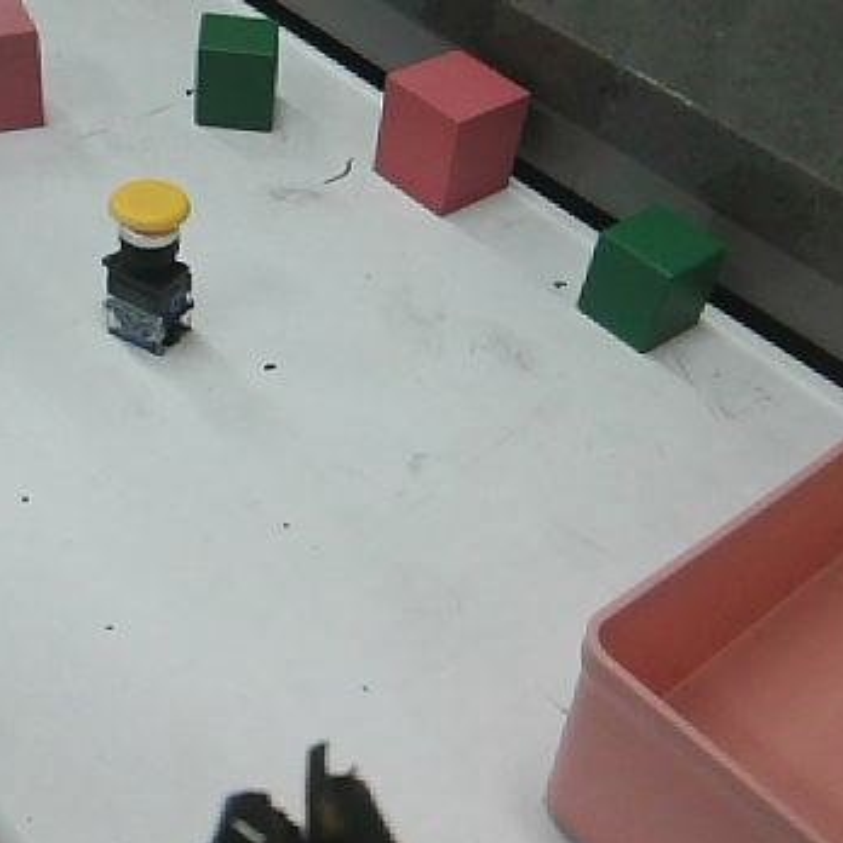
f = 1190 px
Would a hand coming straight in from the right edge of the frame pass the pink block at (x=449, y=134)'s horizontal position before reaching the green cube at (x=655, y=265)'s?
no

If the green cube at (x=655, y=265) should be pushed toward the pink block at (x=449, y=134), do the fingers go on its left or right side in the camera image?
right

